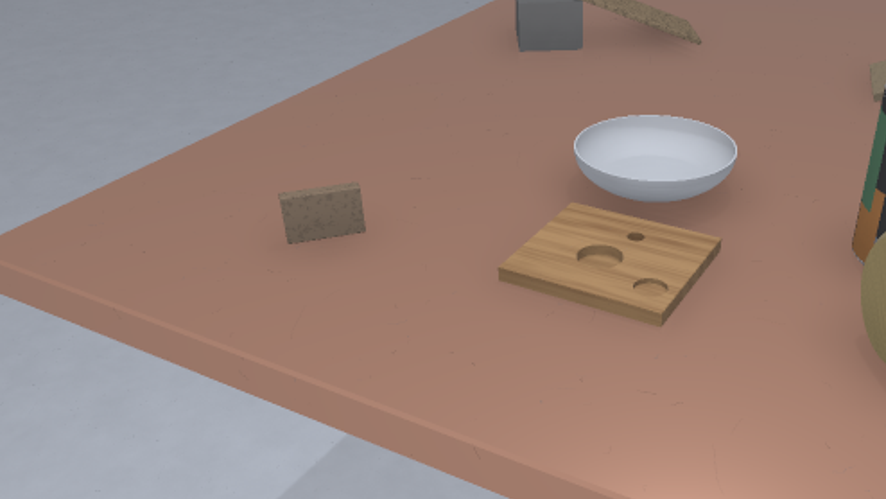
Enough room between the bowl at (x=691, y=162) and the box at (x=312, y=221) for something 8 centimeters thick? Yes
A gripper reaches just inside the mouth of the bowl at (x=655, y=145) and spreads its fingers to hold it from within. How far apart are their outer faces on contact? Roughly 11 centimeters
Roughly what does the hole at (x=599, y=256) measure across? Roughly 3 centimeters
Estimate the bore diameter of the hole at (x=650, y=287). Roughly 2 centimeters
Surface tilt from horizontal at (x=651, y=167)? Roughly 0 deg
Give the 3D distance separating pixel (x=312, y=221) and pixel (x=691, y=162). Roughly 27 centimeters
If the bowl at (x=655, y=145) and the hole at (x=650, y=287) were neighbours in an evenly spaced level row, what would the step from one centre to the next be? Roughly 15 centimeters
